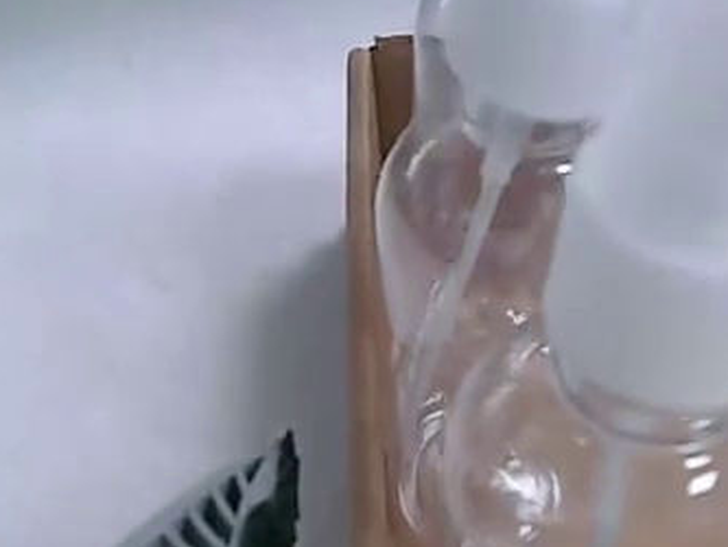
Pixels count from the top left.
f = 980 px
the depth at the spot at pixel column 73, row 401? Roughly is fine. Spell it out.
twenty-three centimetres
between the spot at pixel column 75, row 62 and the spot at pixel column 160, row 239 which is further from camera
the spot at pixel column 75, row 62
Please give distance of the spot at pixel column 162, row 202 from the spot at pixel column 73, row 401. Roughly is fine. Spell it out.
seven centimetres
